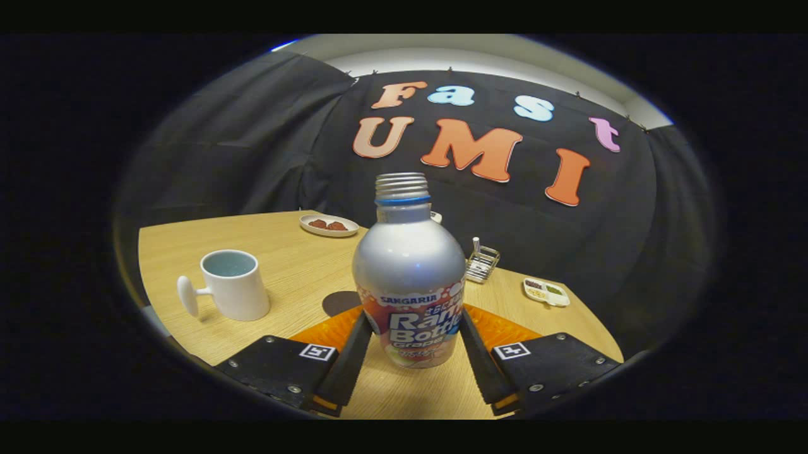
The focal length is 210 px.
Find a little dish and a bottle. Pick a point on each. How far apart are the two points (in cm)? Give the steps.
Little dish: pixel (546, 292), depth ≈ 48.9 cm
Bottle: pixel (410, 278), depth ≈ 9.1 cm
Offset across the image ≈ 43.5 cm
Depth offset = 48.9 − 9.1 = 39.8 cm
Distance = √(offset across the image² + depth offset²) = √(43.5² + 39.8²) = 59.0 cm
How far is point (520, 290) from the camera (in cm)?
50.4
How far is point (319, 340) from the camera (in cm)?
8.9
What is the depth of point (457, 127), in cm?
71.5
